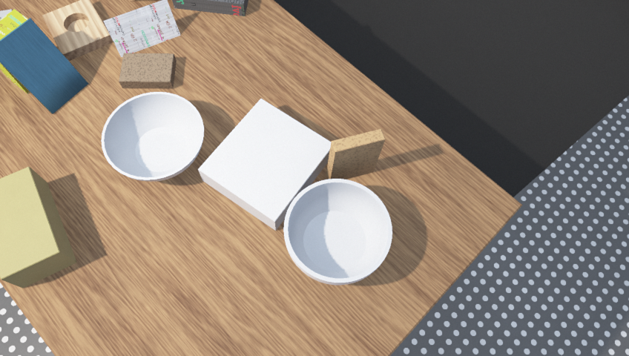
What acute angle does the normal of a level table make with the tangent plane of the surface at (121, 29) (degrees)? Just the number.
26

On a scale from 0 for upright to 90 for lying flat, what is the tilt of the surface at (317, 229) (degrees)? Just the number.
90

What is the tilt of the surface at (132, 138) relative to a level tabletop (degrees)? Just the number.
41

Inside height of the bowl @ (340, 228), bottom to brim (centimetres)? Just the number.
4.7

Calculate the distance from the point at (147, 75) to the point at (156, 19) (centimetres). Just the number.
8.8

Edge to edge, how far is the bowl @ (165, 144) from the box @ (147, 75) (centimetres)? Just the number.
4.1

